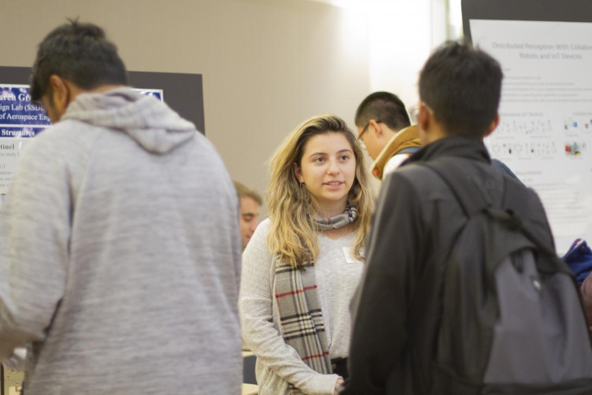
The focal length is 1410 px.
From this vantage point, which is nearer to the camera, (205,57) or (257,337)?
(257,337)

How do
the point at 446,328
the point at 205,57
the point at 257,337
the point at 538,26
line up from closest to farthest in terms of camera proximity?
the point at 446,328
the point at 257,337
the point at 538,26
the point at 205,57

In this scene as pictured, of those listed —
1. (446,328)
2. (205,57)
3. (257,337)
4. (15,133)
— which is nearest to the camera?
(446,328)

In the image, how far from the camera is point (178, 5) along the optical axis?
945 centimetres

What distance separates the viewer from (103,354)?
2.85 metres

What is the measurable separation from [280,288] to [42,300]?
6.13 ft

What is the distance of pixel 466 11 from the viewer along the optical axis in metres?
7.84

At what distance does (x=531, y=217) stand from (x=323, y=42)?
321 inches

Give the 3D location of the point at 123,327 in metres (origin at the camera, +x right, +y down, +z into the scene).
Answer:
(-0.35, 0.27, 2.87)

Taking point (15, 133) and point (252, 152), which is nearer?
point (15, 133)

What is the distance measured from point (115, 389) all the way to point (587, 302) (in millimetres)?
2286

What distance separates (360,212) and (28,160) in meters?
2.28

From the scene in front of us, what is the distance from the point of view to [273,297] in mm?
4641

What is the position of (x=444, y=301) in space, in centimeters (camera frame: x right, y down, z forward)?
(28, 20, 270)

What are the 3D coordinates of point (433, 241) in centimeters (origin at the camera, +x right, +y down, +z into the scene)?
(27, 9, 272)

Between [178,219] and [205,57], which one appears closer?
[178,219]

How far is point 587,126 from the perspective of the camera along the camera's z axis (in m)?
8.19

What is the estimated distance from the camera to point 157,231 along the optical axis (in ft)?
9.72

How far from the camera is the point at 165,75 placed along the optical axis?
24.2ft

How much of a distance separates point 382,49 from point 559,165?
3.24 meters

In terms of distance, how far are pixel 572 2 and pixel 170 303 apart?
5.81 metres

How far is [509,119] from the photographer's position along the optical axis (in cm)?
797

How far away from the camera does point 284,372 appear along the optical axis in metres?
4.43
